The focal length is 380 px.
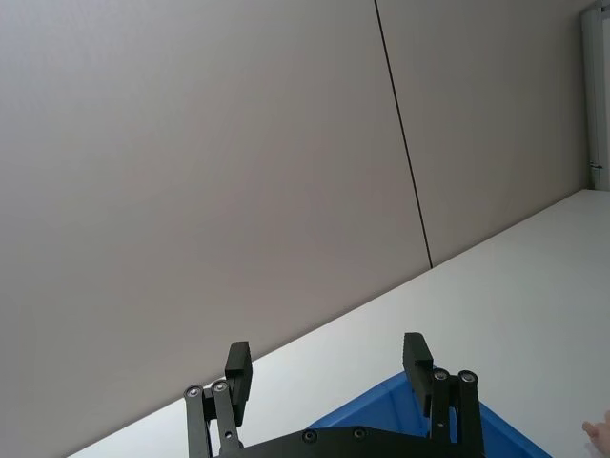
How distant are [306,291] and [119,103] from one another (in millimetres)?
367

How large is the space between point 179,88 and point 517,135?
616 millimetres

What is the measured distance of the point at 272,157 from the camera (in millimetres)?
536

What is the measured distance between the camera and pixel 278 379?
51.2 cm

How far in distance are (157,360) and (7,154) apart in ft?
1.024

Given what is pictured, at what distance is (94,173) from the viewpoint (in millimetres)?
450

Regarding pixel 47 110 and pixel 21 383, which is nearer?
pixel 47 110

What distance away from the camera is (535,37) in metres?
0.690

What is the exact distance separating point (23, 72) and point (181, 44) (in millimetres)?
175

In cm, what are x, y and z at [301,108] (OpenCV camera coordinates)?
(-0.7, -16.6, 54.2)

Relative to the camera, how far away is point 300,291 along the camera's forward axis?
59.0 centimetres

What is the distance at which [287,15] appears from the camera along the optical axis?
51.4 cm

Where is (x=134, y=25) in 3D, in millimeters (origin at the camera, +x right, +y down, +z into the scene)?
(-205, -236, 443)

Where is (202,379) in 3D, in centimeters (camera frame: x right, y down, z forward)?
(-15.2, 22.8, 54.7)

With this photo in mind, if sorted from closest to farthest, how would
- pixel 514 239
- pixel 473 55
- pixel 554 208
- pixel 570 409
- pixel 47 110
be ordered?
pixel 570 409
pixel 47 110
pixel 473 55
pixel 514 239
pixel 554 208

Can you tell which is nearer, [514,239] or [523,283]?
[523,283]

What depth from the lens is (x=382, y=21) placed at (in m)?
0.569

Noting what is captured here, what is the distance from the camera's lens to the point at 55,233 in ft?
1.453

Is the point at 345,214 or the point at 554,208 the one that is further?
the point at 554,208

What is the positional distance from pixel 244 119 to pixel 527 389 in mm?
465

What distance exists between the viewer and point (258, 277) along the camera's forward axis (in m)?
0.557

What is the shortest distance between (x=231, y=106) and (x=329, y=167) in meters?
0.170

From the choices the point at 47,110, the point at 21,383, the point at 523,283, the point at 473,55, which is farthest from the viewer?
the point at 473,55
